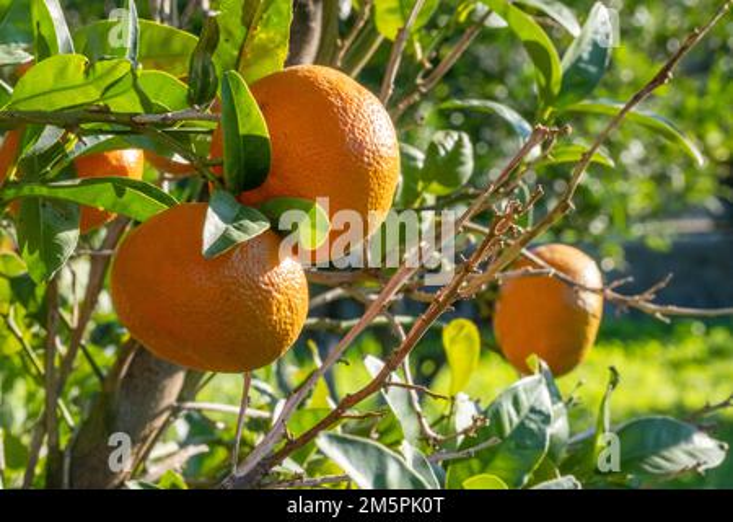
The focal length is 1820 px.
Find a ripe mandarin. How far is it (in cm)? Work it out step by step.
Position in the image: (549, 312)
Edges: (520, 371), (580, 252)
Size in pixels = √((580 - 520)² + (371 - 252)²) = 133 px
Physical size ≈ 6.8 cm
Distance from the camera = focal length × physical size / size in pixels = 1820 × 6.8 / 133 = 93.1 cm
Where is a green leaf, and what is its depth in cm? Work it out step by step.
Position in the image: (645, 123)
Edges: (567, 106), (704, 159)
Size in pixels = √((704 - 567)² + (159 - 106)²) = 147 px
Physical size ≈ 7.1 cm
Distance from the camera = focal length × physical size / size in pixels = 1820 × 7.1 / 147 = 87.9 cm
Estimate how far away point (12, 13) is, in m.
0.747
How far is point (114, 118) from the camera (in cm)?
69.2
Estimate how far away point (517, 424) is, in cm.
82.4
